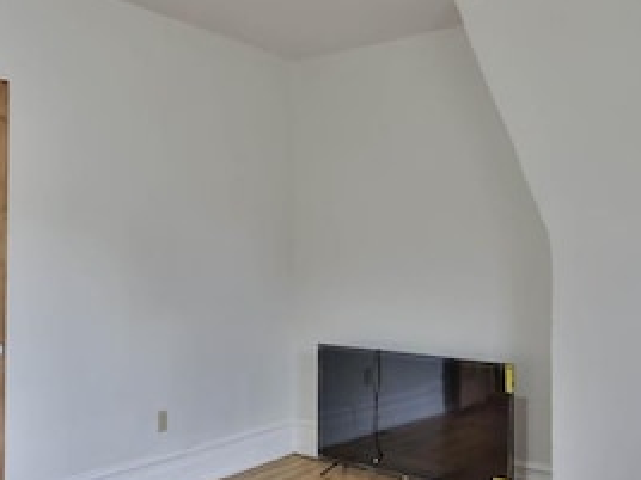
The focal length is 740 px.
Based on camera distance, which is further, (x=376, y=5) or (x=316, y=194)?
(x=316, y=194)

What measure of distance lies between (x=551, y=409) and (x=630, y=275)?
36.6 inches

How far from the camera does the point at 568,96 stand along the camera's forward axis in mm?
3616

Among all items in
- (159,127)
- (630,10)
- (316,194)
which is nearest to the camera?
(630,10)

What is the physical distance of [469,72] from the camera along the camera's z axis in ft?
14.3

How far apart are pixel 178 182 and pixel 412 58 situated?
1.61m

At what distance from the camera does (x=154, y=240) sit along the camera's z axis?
4076 millimetres

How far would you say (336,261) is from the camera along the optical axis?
495cm

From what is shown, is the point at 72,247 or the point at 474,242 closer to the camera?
the point at 72,247

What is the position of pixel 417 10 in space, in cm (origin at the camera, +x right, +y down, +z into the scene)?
(50, -123, 407)

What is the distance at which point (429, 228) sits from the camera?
4567 mm

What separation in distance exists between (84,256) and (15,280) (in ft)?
1.37

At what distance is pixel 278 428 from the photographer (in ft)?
16.3

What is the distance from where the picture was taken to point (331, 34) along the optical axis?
451 centimetres

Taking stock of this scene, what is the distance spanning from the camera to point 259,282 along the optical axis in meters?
4.86

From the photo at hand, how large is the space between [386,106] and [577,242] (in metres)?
1.58

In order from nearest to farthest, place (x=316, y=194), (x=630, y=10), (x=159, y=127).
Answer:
(x=630, y=10), (x=159, y=127), (x=316, y=194)

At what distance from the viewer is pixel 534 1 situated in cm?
367

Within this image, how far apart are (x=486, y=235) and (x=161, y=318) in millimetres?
1910

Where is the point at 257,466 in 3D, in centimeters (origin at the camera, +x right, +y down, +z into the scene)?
(-42, 146, 471)

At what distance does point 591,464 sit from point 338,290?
1908 millimetres

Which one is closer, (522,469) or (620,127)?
(620,127)

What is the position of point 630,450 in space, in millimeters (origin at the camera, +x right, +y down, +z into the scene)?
(1373, 949, 3487)
